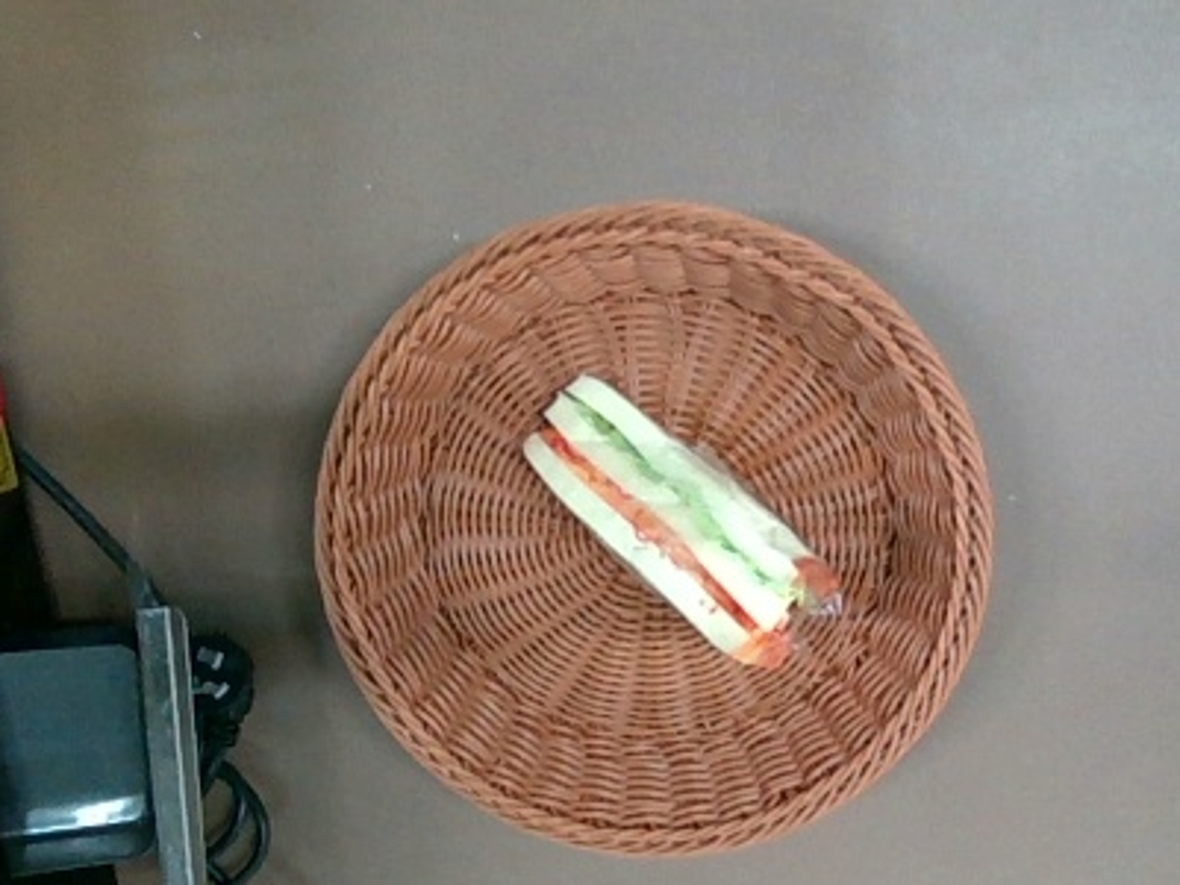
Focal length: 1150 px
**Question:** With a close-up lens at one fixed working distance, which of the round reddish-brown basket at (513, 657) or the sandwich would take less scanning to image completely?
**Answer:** the sandwich

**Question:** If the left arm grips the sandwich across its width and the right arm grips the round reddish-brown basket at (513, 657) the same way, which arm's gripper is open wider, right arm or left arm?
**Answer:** right arm

